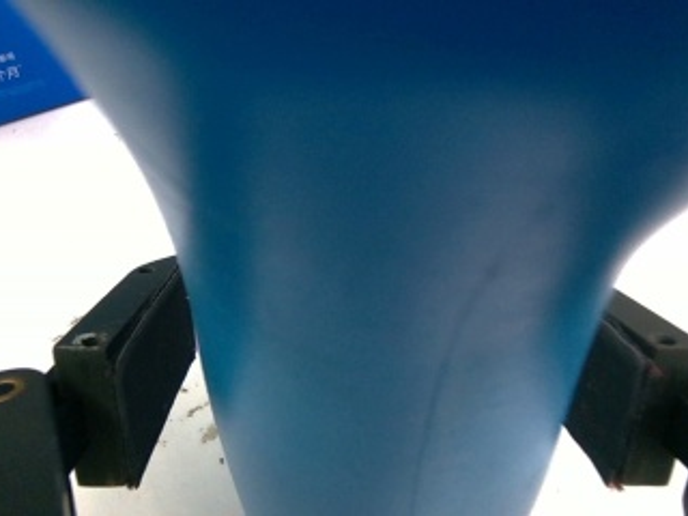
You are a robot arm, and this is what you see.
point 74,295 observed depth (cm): 18.6
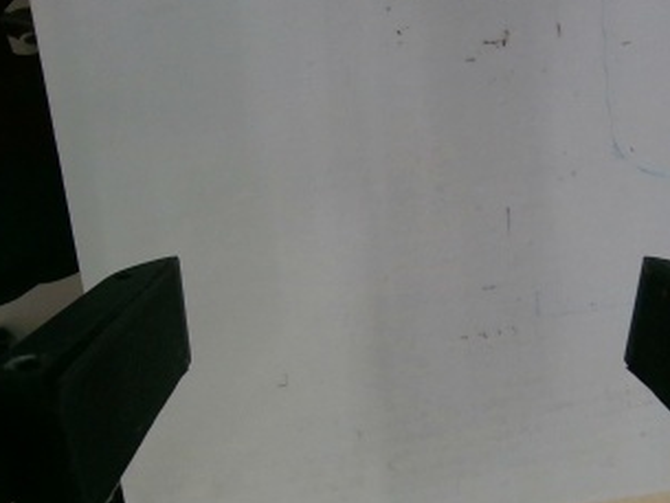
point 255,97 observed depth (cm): 25.7
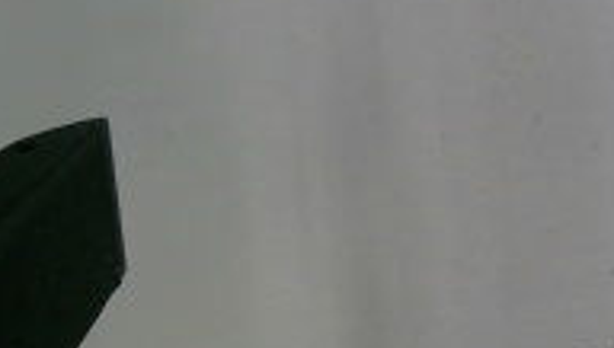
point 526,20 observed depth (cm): 24.3
